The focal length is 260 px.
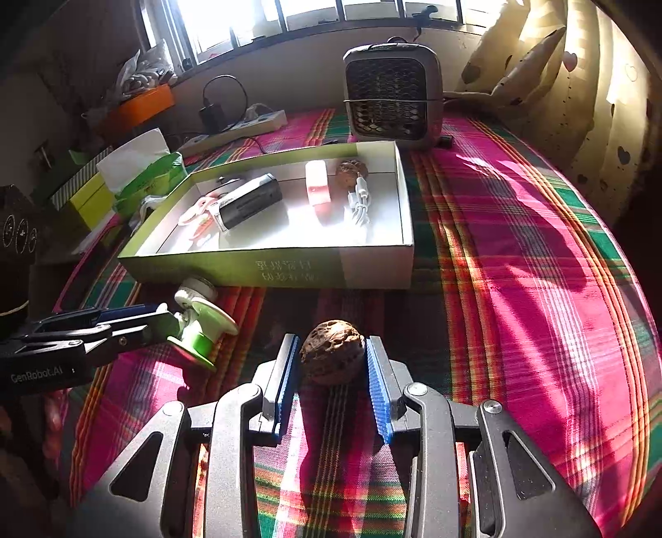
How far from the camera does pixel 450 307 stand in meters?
0.134

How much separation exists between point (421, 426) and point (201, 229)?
244mm

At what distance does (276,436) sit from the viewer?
0.065 meters

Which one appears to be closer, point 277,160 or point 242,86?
point 277,160

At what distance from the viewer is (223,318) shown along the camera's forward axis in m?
0.128

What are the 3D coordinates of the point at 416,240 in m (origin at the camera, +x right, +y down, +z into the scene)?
(0.062, -0.027, 0.172)

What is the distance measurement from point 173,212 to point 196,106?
0.532 meters

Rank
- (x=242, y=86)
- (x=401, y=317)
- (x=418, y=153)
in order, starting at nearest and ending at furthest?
(x=401, y=317), (x=418, y=153), (x=242, y=86)

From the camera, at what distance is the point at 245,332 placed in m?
0.149

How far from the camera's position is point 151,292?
0.191 metres

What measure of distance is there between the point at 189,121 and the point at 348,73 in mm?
586

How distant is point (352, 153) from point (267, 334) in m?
0.182

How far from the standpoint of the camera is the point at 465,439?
6.1cm

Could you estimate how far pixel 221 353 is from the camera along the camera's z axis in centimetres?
14.2

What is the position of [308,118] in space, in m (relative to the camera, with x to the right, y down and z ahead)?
(-0.043, -0.323, 0.444)

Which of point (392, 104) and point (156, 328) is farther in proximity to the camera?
point (392, 104)

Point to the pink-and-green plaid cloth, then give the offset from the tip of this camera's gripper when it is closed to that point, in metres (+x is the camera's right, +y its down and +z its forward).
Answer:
[517,269], offset (0.127, -0.042, 0.010)

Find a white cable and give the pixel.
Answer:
[359, 207]

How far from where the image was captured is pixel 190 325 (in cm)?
12.9

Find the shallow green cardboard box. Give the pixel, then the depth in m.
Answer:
[290, 269], 0.145 m

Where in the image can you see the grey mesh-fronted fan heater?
(391, 95)
